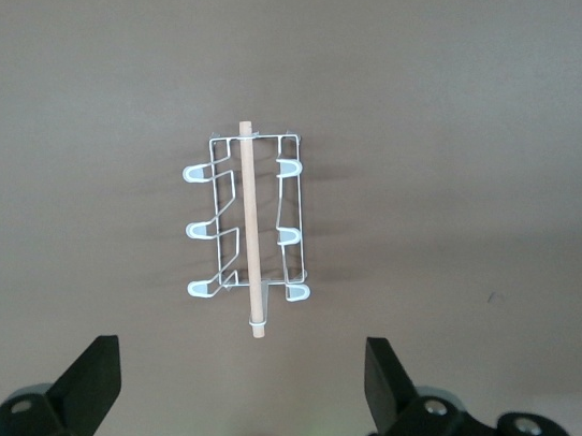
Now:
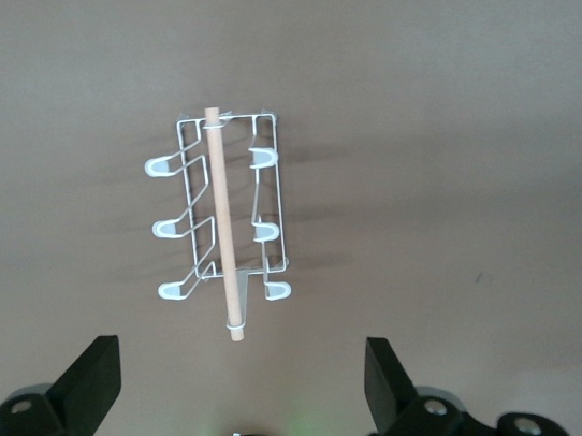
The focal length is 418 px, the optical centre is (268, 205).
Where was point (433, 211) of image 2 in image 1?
[445, 229]
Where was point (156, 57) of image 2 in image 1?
[194, 82]
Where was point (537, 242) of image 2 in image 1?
[547, 263]
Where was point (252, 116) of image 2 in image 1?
[278, 136]
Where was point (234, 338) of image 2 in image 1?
[256, 335]
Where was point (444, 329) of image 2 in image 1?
[456, 347]
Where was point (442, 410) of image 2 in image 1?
on the gripper
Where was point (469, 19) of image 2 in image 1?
[478, 55]
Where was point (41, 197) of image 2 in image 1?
[83, 204]
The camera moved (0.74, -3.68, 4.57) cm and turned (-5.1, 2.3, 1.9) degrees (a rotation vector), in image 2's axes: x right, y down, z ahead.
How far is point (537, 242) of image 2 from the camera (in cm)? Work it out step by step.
Same point in image 1: (547, 263)
Lens distortion: small
With the camera's turn undone = (547, 263) rotated by (5.1, -2.3, -1.9) degrees = (523, 216)
Shift in y = 216 - 242 = -26 px
Pixels from centre = 216 - 205 = 11 px
Depth = (focal length · move down - pixels from centre · move ahead) / shift = (418 · (-3.68) - 11 · 4.57) / (-26) = (-1538.24 - 50.27) / (-26) = -1588.51 / (-26) = 61.1 cm
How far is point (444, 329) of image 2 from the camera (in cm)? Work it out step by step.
Same point in image 1: (456, 347)
Lens distortion: small
With the camera's turn undone = (456, 347) rotated by (5.1, -2.3, -1.9) degrees = (436, 299)
Shift in y = 299 - 329 = -30 px
Pixels from centre = 299 - 205 = 94 px
Depth = (focal length · move down - pixels from centre · move ahead) / shift = (418 · (-3.68) - 94 · 4.57) / (-30) = (-1538.24 - 429.58) / (-30) = -1967.82 / (-30) = 65.6 cm
